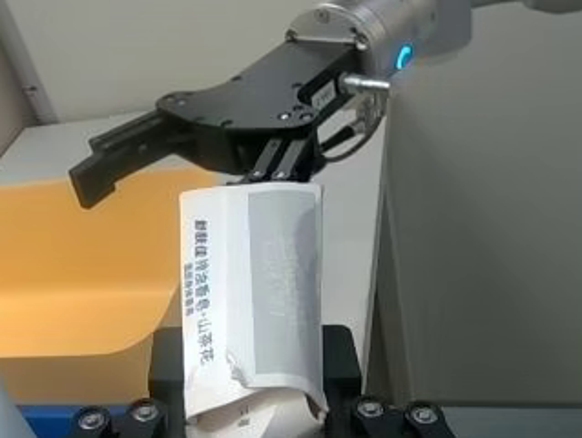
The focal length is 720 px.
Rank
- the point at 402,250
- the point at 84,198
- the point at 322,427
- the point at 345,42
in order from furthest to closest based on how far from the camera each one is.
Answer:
the point at 402,250
the point at 345,42
the point at 84,198
the point at 322,427

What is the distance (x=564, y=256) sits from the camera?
0.996 m

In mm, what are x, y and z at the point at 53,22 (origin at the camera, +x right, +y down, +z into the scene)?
(-285, -235, 857)

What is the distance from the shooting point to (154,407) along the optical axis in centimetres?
15.0

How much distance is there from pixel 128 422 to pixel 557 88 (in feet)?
2.653

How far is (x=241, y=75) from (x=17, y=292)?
340 millimetres

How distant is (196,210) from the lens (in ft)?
0.560

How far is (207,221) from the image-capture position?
0.169 metres

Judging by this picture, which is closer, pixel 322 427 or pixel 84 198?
pixel 322 427

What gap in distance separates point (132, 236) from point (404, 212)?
505 millimetres

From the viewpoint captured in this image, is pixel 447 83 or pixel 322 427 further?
pixel 447 83

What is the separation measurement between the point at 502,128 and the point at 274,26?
298 millimetres

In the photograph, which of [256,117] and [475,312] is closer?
[256,117]

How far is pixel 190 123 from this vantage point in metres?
0.326

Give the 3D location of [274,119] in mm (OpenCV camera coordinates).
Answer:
(-8, -43, 315)

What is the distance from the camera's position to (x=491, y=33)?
0.826 metres

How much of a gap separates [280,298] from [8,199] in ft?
1.426

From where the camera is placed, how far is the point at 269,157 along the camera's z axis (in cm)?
30.1

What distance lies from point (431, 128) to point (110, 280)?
0.476m

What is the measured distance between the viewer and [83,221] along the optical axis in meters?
0.545

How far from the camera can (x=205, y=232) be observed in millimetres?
168

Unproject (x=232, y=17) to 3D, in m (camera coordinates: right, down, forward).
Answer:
(-0.068, -0.229, 0.835)

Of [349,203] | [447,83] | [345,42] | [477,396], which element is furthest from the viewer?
[477,396]
